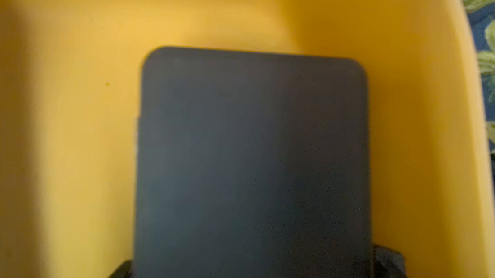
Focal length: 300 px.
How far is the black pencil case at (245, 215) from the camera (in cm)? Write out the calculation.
Physical size: about 6.3 cm
Opposite edges: (135, 215), (370, 215)
Size in the image = 370 - 135 = 235 px
Distance = focal length * physical size / size in the image = 300 * 6.3 / 235 = 8.0 cm
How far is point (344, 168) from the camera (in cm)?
8.5
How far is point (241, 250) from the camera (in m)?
0.08
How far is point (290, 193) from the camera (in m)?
0.08
